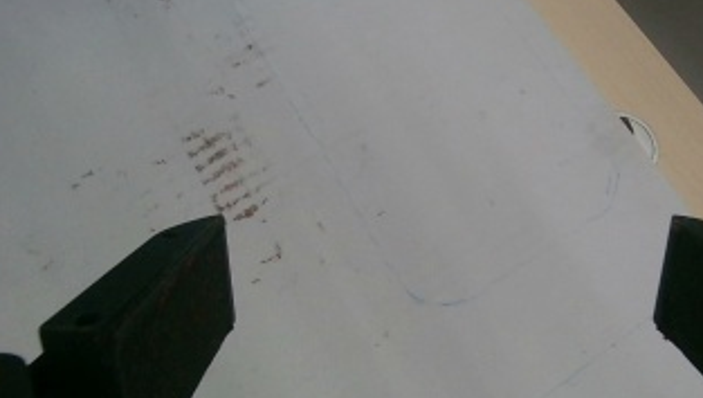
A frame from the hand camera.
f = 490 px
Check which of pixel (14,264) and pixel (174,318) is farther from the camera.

Pixel (14,264).

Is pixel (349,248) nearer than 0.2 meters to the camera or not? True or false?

False.

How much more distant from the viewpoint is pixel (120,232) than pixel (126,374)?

About 0.247 meters.

